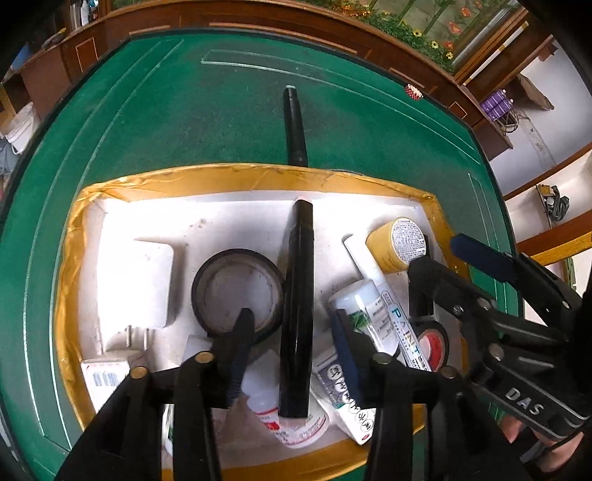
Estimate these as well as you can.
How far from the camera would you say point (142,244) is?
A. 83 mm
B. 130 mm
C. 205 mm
B
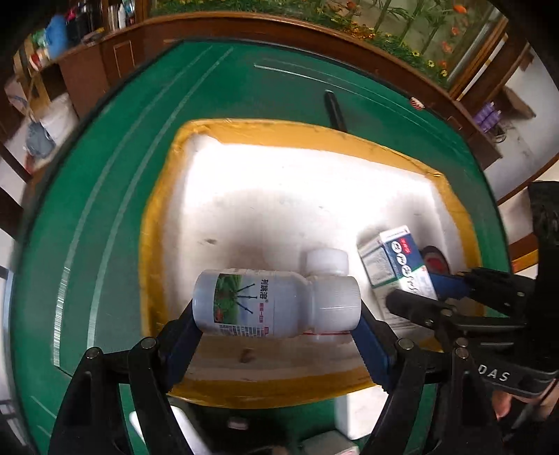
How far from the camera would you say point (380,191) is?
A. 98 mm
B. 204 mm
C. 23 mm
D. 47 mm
B
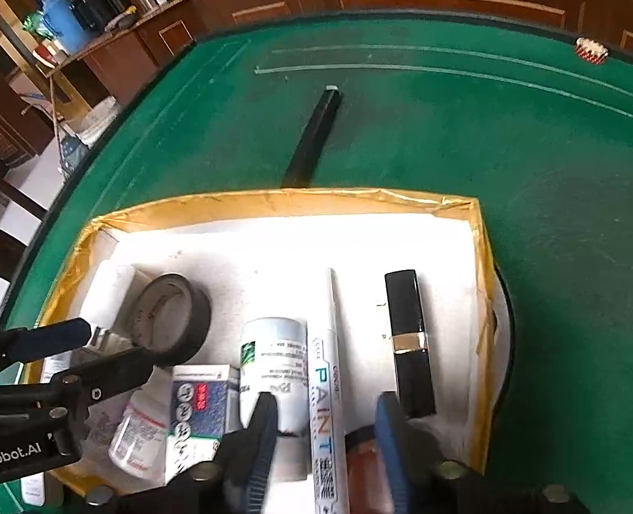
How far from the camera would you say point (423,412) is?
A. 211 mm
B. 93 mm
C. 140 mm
C
